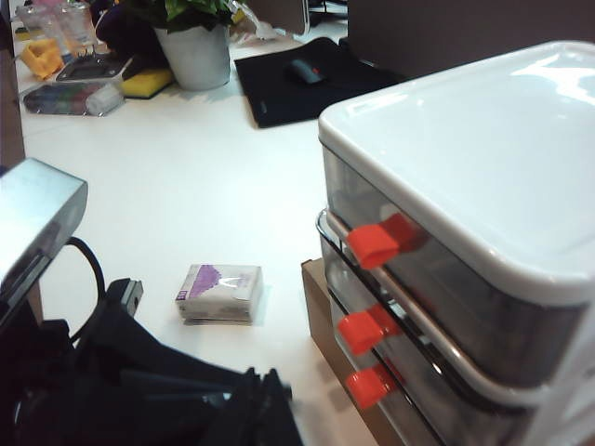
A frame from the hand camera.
| the table located at 186,185 vs the point at 482,378 nearer camera | The point at 482,378 |
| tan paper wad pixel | No tan paper wad in this image |
